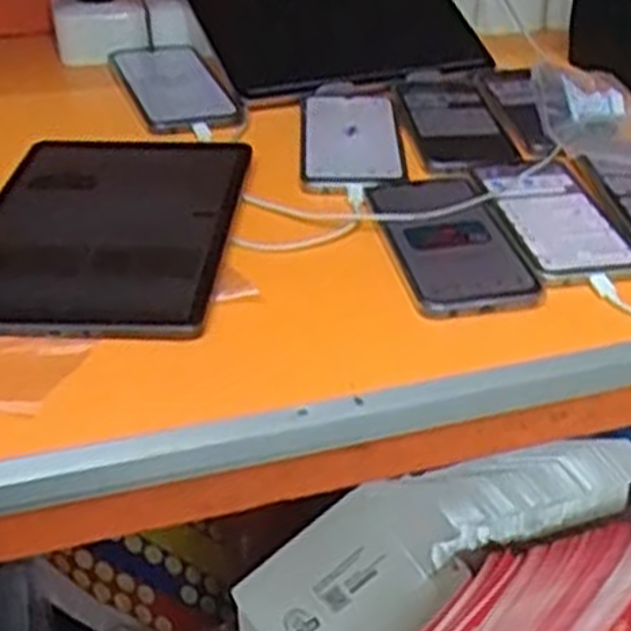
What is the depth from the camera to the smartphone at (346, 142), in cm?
79.6
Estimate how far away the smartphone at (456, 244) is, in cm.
67.0
